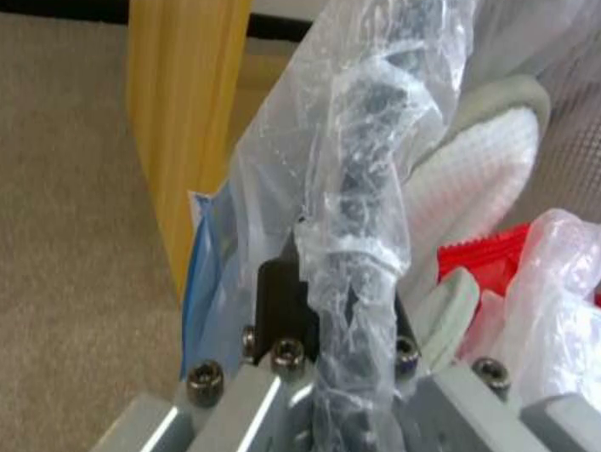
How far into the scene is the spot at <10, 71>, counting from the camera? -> Its depth is about 73.7 cm.
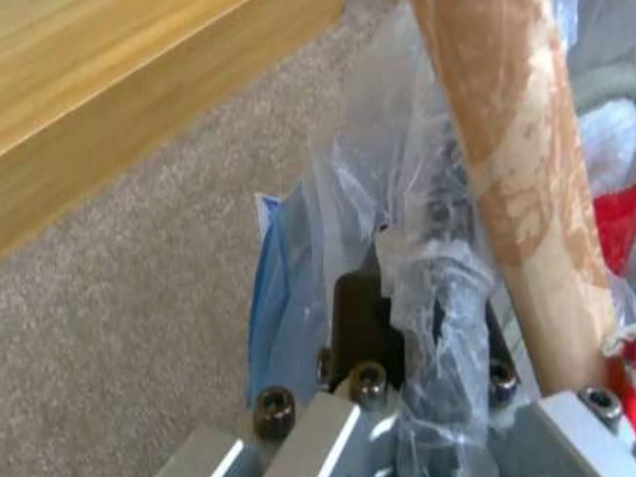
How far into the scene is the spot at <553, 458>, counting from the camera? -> Its depth is about 7.5 cm.
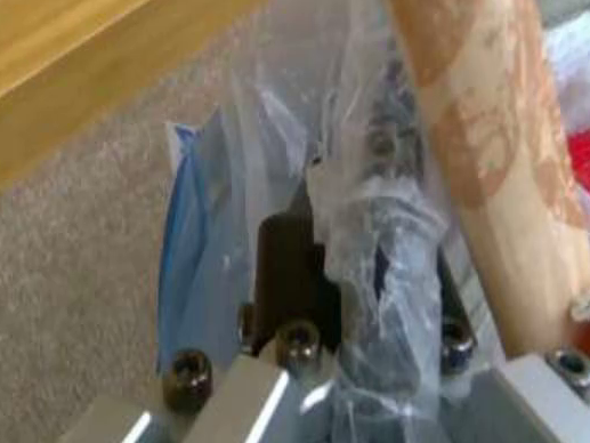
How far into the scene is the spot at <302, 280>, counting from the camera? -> Its depth is about 11.1 cm.
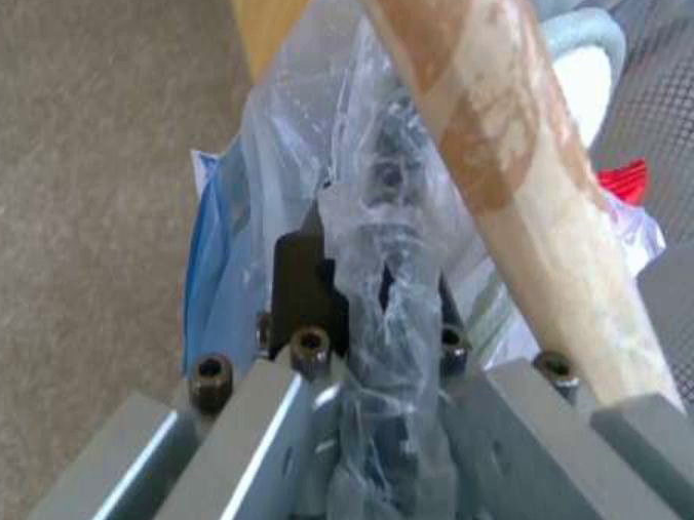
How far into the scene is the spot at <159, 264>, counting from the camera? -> Its depth is about 40.4 cm.
